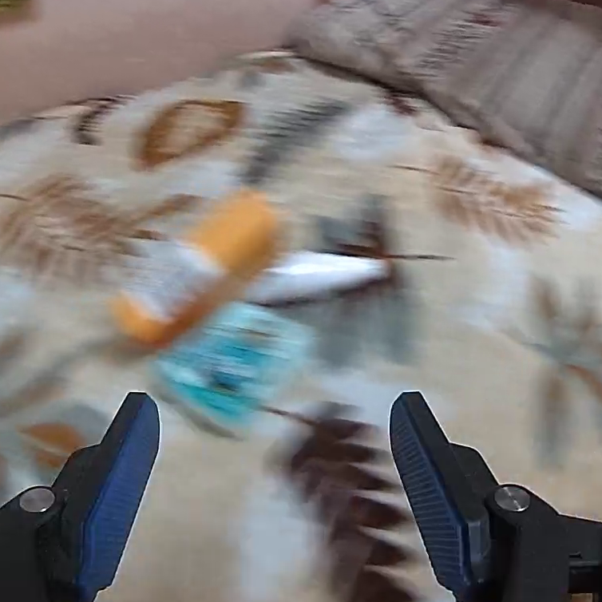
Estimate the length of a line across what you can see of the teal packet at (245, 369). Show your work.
Actual size ≈ 5.6 cm
Opposite edges: (200, 330), (274, 395)
Size in pixels = √((274 - 200)² + (395 - 330)²) = 98 px
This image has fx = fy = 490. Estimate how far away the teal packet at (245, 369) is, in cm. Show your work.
Distance = focal length × actual size / size in pixels = 490 × 5.6 / 98 = 28.0 cm
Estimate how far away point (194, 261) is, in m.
0.26
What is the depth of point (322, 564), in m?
0.19
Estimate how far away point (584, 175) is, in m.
0.45
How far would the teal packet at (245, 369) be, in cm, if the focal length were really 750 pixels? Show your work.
Distance = focal length × actual size / size in pixels = 750 × 5.6 / 98 = 42.9 cm
